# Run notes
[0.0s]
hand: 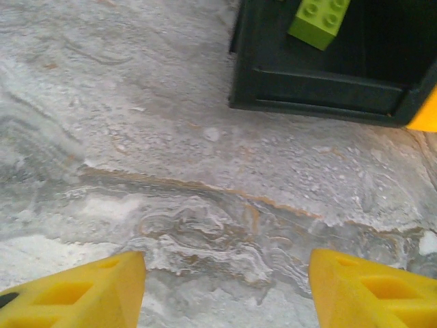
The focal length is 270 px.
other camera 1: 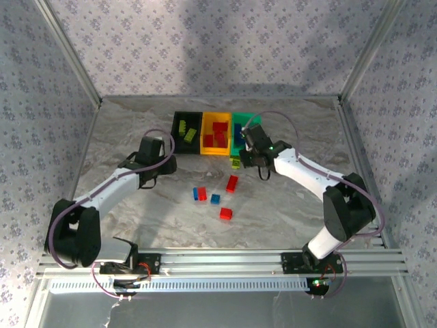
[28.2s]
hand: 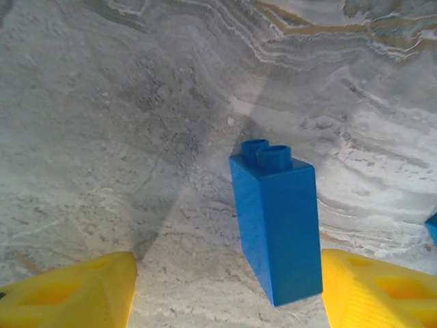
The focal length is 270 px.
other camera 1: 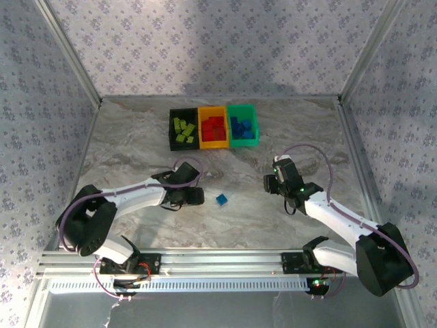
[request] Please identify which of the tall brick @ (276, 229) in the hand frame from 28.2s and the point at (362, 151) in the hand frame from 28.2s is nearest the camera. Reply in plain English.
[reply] The tall brick @ (276, 229) in the hand frame from 28.2s.
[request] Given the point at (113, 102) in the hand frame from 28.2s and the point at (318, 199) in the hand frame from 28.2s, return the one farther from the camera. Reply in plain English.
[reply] Looks like the point at (318, 199) in the hand frame from 28.2s.
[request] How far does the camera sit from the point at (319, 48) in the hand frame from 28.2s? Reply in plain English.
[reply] The depth is 94 mm.
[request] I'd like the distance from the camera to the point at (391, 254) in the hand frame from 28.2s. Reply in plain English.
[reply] I'd say 118 mm.
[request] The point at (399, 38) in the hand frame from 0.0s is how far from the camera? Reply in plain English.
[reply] Roughly 177 mm from the viewpoint.
